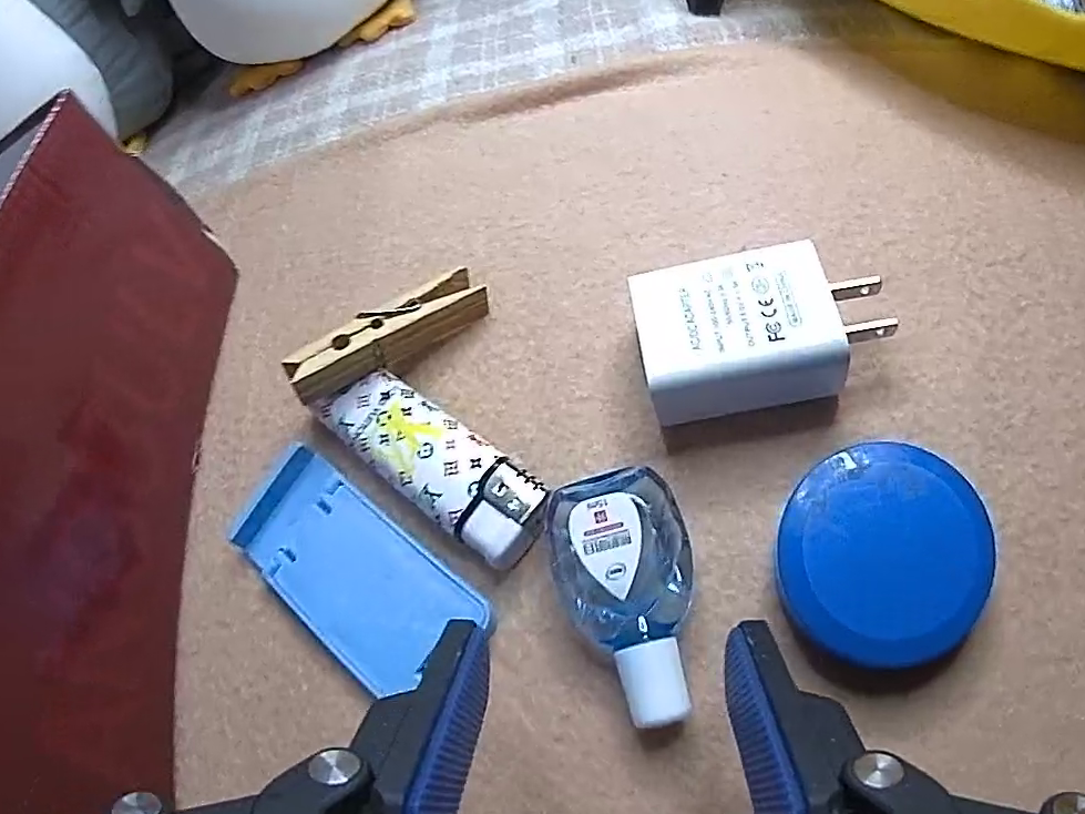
Input: Should a person facing the camera turn left to look at the wooden clothespin?
Output: No
Input: Suppose you tipped the photo onto its side so its top edge faced right. Which of the charger or the blue round lid would sit nearer the right edge?
Output: The charger
Input: A crop window is centered on the charger. To re-center it on the wooden clothespin, which way should it slide, right or left?
Output: Left
Input: Measuring horizontal pixel position from the image's left edge, is the blue round lid farther from that edge than the small sanitizer bottle @ (622, 555)?
Output: Yes
Input: Sorting the charger and the small sanitizer bottle @ (622, 555) by pixel row counted from the top, smallest first, which ends up first in the list: the small sanitizer bottle @ (622, 555) or the charger?
Output: The charger
Input: Measured horizontally, which is nearer the right border of the photo: the small sanitizer bottle @ (622, 555) or the blue round lid?
Output: The blue round lid
